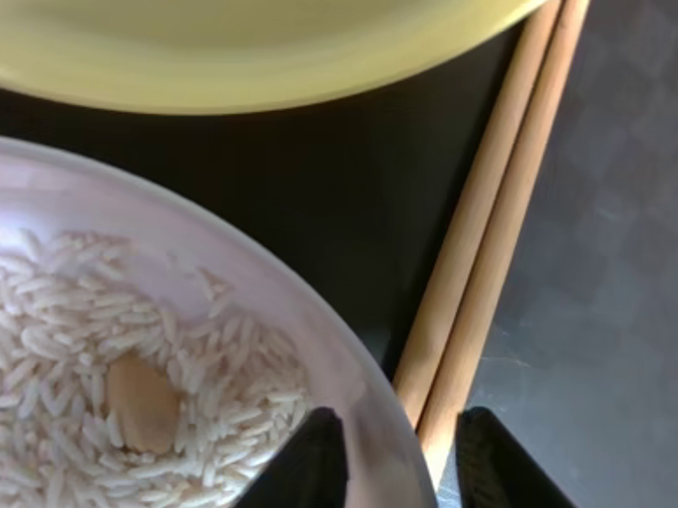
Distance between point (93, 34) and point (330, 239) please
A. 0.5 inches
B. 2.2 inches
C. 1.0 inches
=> B
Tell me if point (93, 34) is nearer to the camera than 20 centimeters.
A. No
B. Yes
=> B
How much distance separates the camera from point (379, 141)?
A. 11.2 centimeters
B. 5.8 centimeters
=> A
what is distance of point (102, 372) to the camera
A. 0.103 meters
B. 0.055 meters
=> A
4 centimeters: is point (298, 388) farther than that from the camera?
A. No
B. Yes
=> B
